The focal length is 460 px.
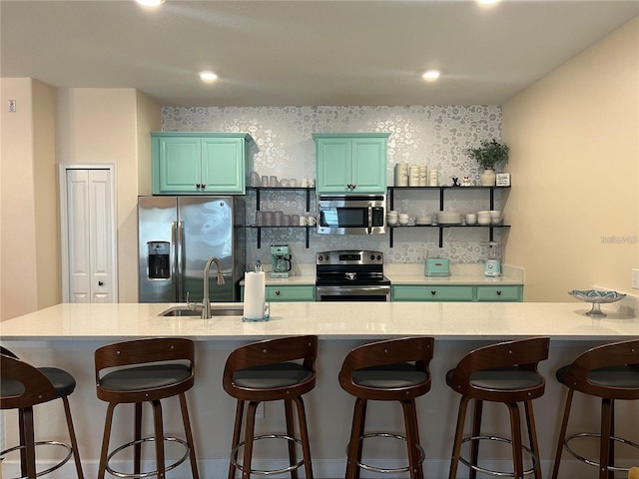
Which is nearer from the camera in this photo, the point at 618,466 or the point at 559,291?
the point at 618,466

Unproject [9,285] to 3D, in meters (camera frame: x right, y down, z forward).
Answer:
(-2.68, 0.40, 3.96)

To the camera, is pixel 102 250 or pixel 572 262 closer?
pixel 572 262

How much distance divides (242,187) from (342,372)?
2.80 m

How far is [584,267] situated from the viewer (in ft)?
10.7

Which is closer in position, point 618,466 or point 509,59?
point 618,466

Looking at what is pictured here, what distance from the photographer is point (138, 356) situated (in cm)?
199

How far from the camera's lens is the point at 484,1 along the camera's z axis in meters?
2.52

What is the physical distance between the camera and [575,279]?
339cm

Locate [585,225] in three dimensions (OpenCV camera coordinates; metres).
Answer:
(1.90, -0.10, 3.26)

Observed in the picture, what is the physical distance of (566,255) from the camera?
353 cm

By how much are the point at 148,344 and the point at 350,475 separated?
1097 mm

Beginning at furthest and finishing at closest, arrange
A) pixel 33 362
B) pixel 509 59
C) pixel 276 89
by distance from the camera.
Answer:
pixel 276 89, pixel 509 59, pixel 33 362

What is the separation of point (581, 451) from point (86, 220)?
169 inches

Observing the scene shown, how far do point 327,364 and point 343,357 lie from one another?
95 millimetres

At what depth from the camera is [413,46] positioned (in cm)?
315

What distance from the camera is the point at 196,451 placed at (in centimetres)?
250

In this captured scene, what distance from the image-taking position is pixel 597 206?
122 inches

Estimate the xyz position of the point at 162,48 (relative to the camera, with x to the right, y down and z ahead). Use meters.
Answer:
(-1.10, -1.34, 3.21)

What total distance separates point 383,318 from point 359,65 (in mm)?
2041

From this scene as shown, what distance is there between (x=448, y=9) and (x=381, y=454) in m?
2.55

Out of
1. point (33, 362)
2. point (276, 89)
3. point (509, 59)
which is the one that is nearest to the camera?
point (33, 362)

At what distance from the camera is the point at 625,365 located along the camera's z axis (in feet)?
7.45
